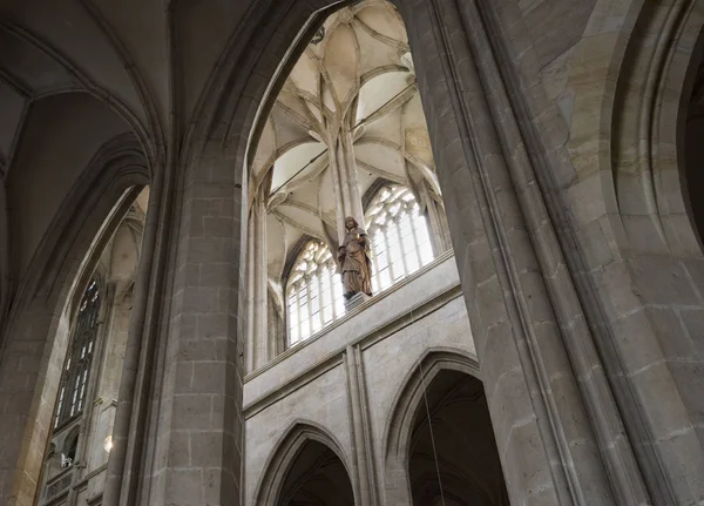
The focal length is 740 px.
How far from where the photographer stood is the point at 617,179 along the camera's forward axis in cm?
384

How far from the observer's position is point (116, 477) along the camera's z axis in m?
5.32

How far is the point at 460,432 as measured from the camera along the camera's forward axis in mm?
11938

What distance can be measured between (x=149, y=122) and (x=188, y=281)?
2675 millimetres

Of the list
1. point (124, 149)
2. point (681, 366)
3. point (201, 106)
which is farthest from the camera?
point (124, 149)

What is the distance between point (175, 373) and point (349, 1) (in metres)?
4.92

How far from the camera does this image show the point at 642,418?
3080mm

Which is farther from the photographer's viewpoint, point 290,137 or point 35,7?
point 290,137

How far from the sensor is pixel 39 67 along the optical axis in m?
9.55

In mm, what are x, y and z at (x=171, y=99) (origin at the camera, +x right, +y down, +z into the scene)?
(-2005, -1711, 8273)

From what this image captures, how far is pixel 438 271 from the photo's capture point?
9.98 m

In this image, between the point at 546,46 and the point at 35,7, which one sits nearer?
the point at 546,46

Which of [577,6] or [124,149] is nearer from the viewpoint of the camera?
[577,6]

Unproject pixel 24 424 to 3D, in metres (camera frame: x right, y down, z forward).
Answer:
(-3.89, 2.03, 8.80)

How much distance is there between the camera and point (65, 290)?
33.6 ft

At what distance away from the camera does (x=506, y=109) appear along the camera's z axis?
15.0 ft

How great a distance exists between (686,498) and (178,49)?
7.42 meters

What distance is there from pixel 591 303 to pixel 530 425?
0.67 meters

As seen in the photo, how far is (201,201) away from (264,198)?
8.89 meters

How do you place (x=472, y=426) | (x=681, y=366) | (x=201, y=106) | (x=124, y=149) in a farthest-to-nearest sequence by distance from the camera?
(x=472, y=426)
(x=124, y=149)
(x=201, y=106)
(x=681, y=366)

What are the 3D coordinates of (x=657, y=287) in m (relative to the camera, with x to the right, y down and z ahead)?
(1.40, 0.16, 3.40)

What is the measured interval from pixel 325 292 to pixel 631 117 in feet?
40.1

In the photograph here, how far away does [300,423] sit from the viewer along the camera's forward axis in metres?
10.5
